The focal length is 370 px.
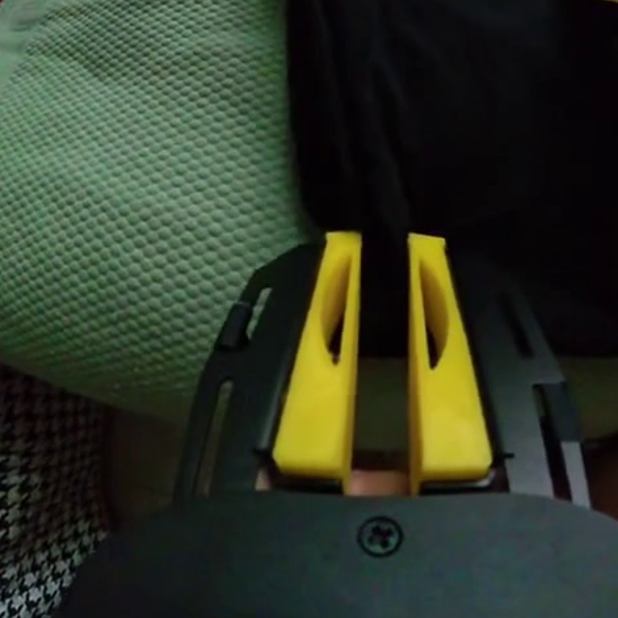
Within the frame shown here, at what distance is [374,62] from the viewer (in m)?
0.208

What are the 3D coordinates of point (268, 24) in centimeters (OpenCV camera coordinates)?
(-4.1, -21.4, 22.9)

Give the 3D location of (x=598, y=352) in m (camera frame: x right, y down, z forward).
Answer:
(0.183, 0.034, 0.188)

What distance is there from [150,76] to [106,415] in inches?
29.42

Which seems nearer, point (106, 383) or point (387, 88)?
point (387, 88)

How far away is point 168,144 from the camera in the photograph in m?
0.233

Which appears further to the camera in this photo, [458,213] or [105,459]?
[105,459]

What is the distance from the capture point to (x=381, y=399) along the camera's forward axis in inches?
8.46

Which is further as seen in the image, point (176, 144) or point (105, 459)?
point (105, 459)

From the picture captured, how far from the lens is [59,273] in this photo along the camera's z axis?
0.234 m

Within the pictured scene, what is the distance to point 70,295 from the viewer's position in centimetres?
23.4

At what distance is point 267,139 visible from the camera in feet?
0.741

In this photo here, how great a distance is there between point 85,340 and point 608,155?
398mm

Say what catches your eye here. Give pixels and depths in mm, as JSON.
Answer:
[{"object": "folded black cotton t-shirt", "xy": [487, 117], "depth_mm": 196}, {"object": "green textured bedspread", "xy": [106, 143], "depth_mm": 239}]

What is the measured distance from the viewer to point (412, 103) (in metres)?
0.208

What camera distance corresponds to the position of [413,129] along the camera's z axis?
0.210 meters

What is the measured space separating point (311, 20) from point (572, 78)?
0.199 metres

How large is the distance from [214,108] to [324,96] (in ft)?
0.272
